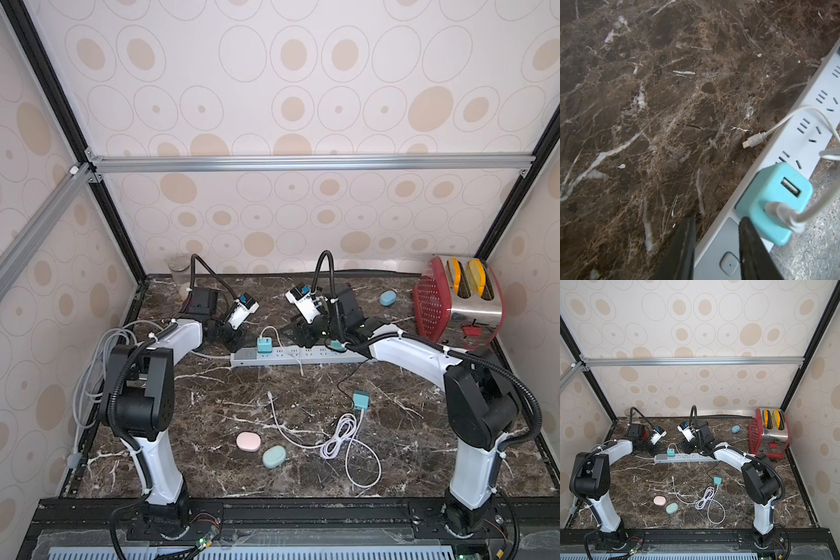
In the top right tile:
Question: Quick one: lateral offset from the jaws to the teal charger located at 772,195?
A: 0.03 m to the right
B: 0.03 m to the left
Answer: A

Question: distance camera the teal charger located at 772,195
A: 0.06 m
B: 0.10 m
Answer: B

